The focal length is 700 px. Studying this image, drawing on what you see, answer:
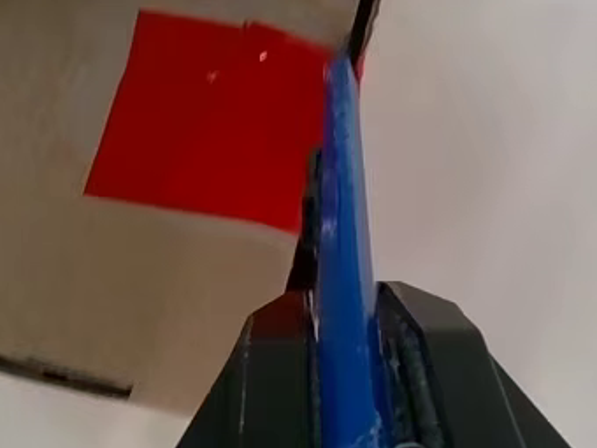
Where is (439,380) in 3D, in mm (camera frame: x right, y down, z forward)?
(14, 15, 66)

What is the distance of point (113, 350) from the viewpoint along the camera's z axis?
0.12 meters

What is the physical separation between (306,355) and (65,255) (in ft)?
0.24

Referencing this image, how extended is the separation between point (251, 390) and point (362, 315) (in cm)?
1.6

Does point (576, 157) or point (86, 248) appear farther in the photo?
point (576, 157)

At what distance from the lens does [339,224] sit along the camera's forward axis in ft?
0.30

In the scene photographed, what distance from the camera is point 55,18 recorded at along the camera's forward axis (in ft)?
0.45

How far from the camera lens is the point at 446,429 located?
6.2cm

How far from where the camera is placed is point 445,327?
7.3 cm

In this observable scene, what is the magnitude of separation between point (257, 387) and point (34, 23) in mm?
101

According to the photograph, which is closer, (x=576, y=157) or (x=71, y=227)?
(x=71, y=227)

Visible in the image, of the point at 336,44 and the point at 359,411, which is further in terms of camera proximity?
the point at 336,44

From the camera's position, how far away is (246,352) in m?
0.07

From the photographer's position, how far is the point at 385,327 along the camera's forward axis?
0.08 metres

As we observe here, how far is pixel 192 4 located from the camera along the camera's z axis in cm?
14.1

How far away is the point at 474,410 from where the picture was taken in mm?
64

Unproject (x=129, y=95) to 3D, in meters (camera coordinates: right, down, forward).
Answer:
(-0.033, -0.025, 0.136)

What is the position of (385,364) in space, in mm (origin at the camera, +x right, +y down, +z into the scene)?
(9, 15, 73)

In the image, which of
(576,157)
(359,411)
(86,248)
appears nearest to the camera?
(359,411)

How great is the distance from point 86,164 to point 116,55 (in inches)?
0.90

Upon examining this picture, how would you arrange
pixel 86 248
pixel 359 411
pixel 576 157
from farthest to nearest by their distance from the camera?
pixel 576 157
pixel 86 248
pixel 359 411

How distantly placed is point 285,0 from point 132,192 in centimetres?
5.0

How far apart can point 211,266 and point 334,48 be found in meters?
0.05
